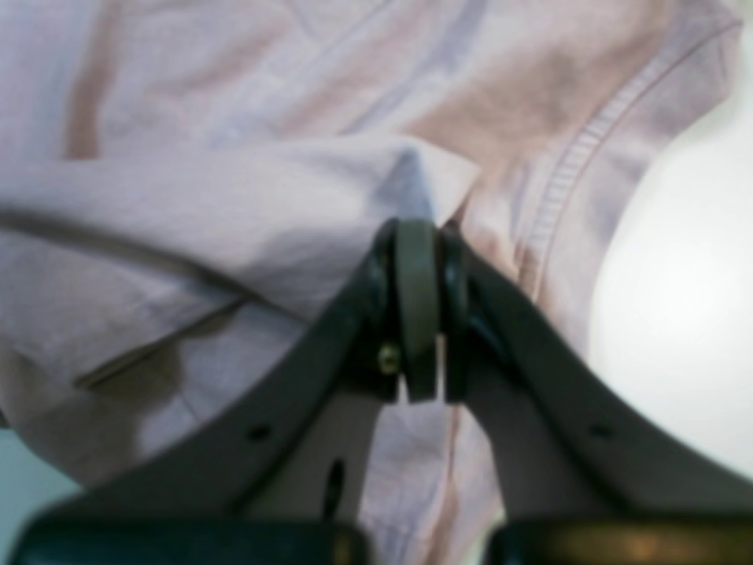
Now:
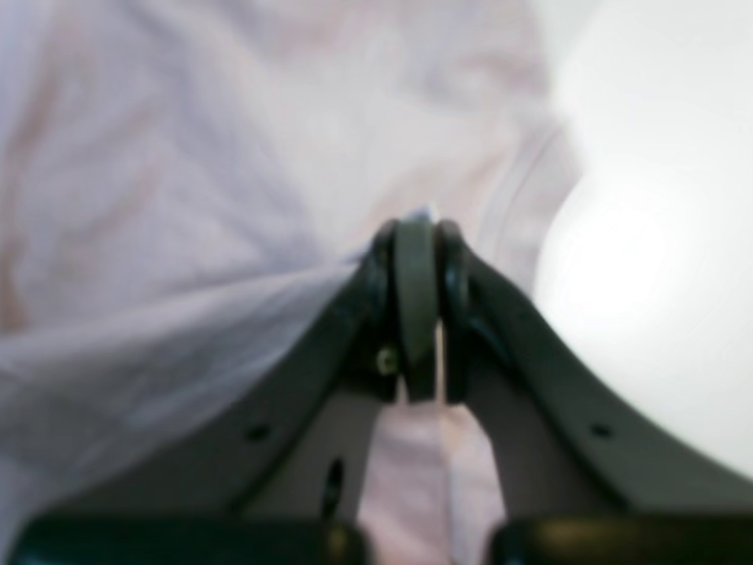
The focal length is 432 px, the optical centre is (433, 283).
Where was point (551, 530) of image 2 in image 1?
on the gripper
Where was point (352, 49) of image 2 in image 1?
out of view
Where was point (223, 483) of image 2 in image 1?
on the gripper
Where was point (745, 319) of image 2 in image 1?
out of view
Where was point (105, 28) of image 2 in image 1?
out of view
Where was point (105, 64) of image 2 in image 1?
out of view
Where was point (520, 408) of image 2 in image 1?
on the gripper
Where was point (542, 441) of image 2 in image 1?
on the gripper
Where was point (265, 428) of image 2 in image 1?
on the gripper
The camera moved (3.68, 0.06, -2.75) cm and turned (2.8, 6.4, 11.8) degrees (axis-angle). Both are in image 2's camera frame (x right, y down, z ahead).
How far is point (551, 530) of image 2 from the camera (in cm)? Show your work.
In image 1: it moves with the camera, so can't triangulate
Depth ≈ 3.8 cm
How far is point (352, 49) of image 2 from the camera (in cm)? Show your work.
In image 1: out of view, so can't triangulate
Depth ≈ 18.4 cm
